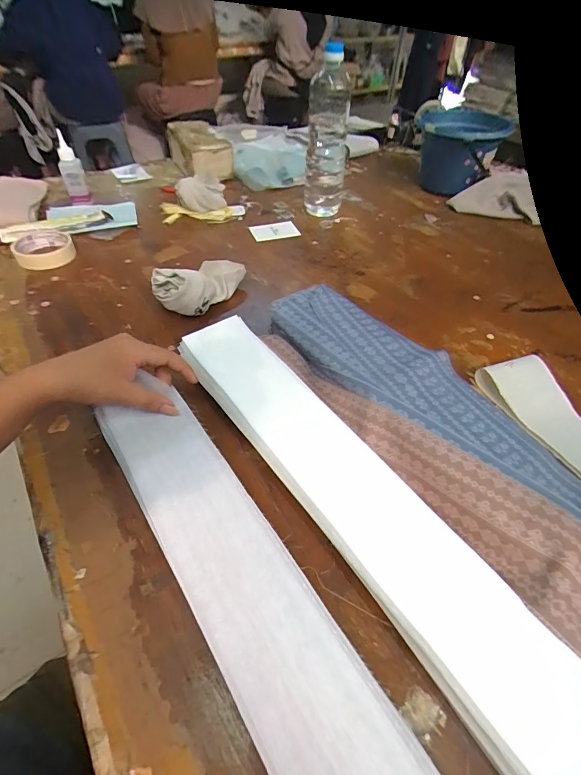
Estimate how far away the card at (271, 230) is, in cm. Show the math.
Opposite edges: (251, 235), (297, 228)
True size ≈ 9.1 cm
Apparent size = √((297 − 251)² + (235 − 228)²) = 47 px
Focal length ≈ 390 px
Depth = focal length × true size / apparent size = 390 × 9.1 / 47 = 75.5 cm
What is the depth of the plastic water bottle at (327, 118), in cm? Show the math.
Opposite edges: (334, 40), (321, 218)
True size ≈ 33.1 cm
Apparent size = √((334 − 321)² + (218 − 40)²) = 178 px
Depth = focal length × true size / apparent size = 390 × 33.1 / 178 = 72.5 cm
